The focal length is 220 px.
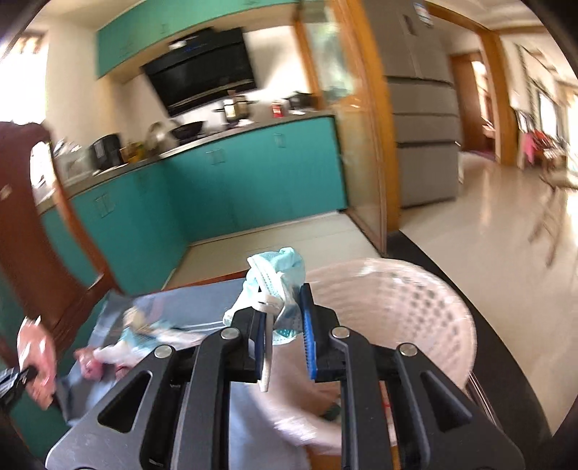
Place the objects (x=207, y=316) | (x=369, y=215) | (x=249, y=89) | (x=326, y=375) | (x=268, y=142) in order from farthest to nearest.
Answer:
(x=249, y=89) > (x=268, y=142) > (x=369, y=215) > (x=207, y=316) > (x=326, y=375)

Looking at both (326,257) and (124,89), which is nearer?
(326,257)

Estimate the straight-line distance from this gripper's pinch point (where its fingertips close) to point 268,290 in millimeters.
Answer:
20

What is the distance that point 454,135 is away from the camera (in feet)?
4.075

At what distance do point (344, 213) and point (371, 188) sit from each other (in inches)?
23.56

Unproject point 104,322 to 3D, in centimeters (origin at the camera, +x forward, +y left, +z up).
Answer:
(38.4, 45.5, -22.0)

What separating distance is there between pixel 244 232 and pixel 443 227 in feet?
4.728

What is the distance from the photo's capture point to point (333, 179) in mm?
1552

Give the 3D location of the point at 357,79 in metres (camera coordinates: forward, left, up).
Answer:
(0.816, -0.332, 0.722)

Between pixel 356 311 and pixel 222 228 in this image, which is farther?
pixel 222 228

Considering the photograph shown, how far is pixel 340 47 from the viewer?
0.831 metres

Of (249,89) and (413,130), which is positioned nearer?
(413,130)

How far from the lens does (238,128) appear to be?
1.342 m

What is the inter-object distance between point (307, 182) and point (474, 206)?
1.404 m

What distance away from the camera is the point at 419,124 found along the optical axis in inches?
48.10

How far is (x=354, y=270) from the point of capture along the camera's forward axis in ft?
1.107

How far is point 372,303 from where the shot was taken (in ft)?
1.175

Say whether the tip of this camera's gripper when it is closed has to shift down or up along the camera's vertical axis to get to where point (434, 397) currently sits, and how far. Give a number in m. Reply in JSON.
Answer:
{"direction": "down", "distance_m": 0.017}

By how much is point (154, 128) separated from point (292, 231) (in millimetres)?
1428

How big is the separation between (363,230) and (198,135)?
1.424 meters

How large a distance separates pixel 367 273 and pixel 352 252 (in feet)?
3.017

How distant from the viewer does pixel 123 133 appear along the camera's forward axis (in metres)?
1.600

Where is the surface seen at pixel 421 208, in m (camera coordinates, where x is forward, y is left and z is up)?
(1.480, -1.040, 0.198)

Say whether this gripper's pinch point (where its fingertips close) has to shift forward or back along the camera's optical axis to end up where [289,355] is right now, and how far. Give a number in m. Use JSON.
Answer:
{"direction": "forward", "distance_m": 0.163}

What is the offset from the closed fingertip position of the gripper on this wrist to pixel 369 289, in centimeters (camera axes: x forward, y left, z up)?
(22.0, -14.0, -5.7)

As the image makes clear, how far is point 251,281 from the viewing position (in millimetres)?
123

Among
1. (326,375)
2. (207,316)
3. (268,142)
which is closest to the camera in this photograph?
(326,375)
